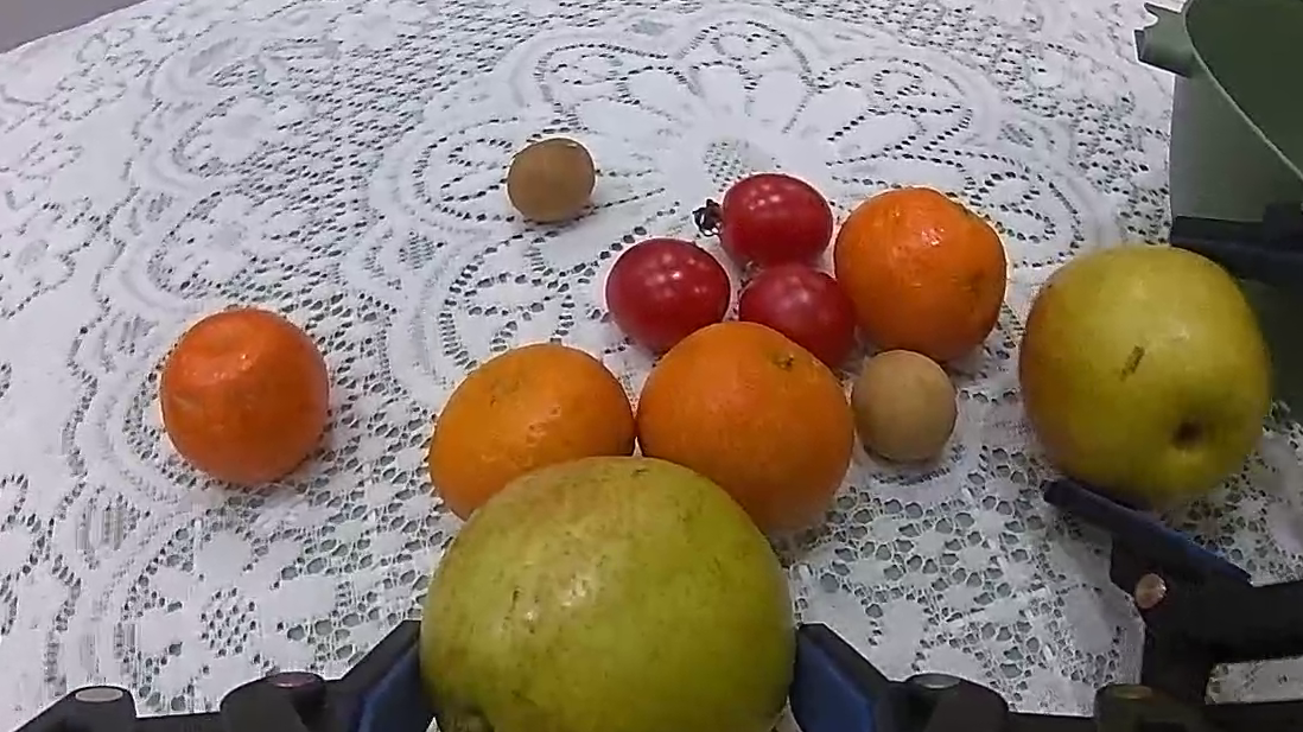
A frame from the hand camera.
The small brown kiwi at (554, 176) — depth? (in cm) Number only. 25.9
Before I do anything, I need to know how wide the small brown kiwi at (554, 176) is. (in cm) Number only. 2.6
